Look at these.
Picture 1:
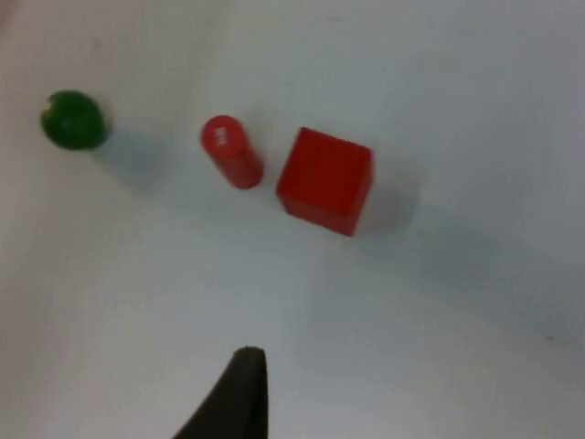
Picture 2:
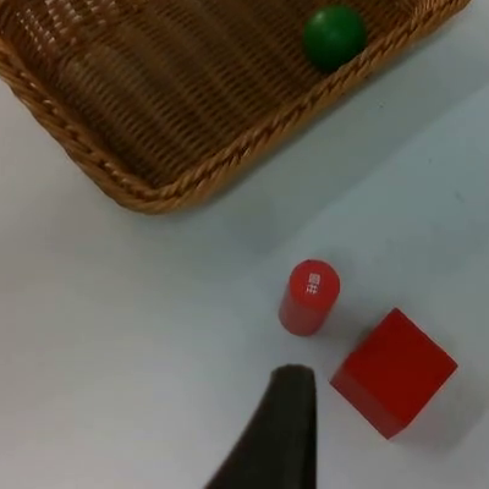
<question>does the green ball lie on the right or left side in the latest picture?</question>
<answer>Right</answer>
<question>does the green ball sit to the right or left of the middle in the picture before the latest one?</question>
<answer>Left</answer>
